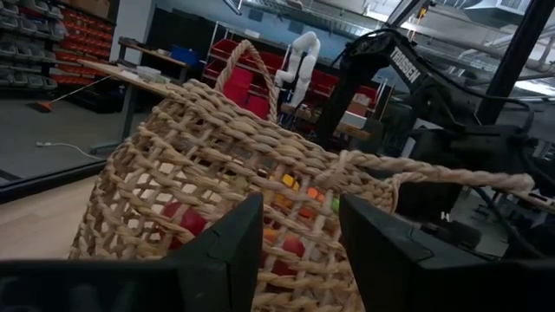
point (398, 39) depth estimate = 51.1 cm
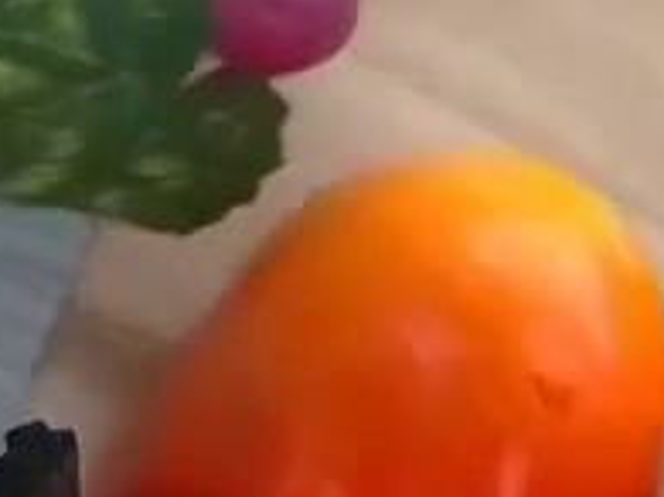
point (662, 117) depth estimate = 14.9 cm
